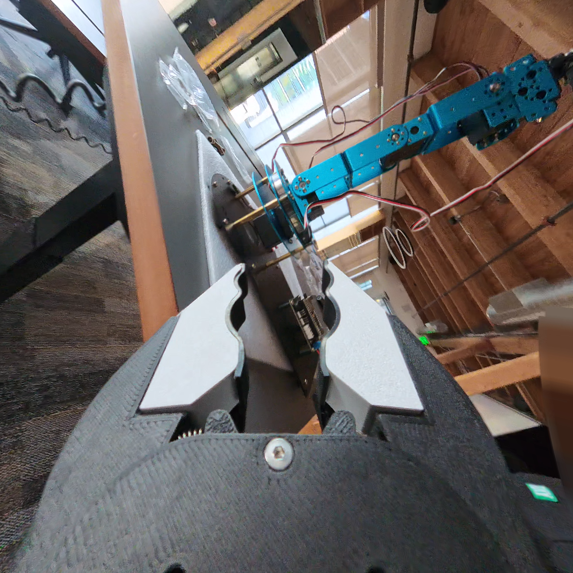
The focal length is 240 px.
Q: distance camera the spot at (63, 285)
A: 43.3 inches
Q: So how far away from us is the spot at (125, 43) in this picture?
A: 9.9 inches
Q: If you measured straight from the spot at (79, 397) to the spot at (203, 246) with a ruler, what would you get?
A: 46.4 inches
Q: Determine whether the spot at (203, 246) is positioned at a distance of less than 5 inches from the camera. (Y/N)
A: N
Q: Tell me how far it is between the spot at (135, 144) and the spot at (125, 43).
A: 5.9 inches
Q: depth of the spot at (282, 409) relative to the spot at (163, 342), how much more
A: 5.2 inches
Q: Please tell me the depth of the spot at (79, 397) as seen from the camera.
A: 38.2 inches
